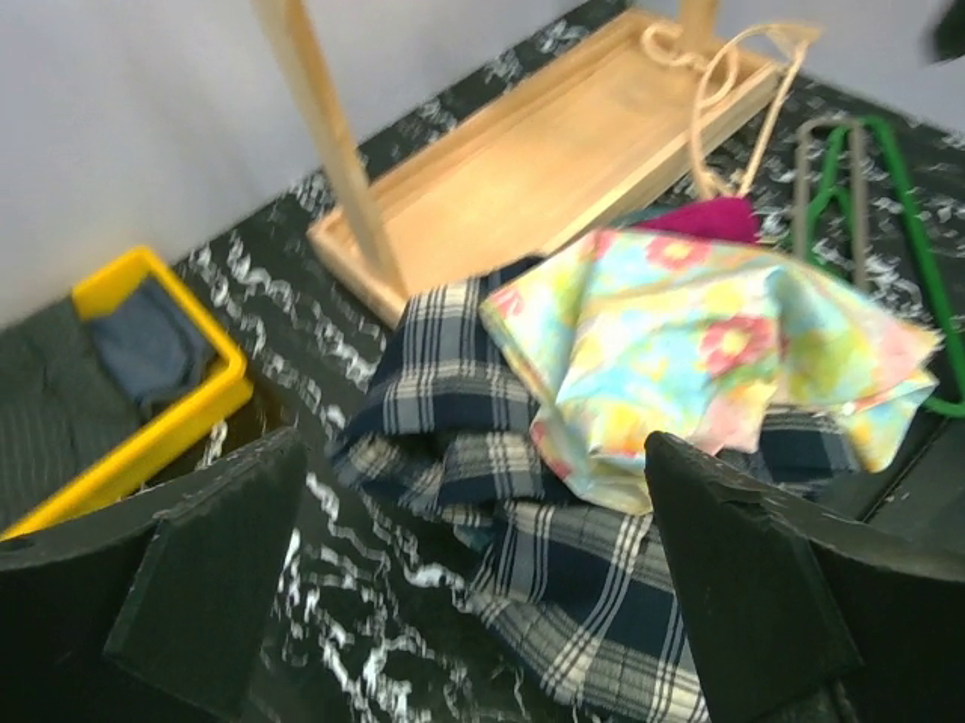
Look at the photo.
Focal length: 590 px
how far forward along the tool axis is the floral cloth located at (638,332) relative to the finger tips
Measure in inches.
Around 7.1 inches forward.

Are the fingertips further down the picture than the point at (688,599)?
No.

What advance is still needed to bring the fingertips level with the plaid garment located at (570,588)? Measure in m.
Still 0.051 metres.

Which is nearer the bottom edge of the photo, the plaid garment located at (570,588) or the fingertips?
The plaid garment located at (570,588) is closer to the bottom edge than the fingertips.

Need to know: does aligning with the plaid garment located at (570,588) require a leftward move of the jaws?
No.

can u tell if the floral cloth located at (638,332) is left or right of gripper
Right for the floral cloth located at (638,332).

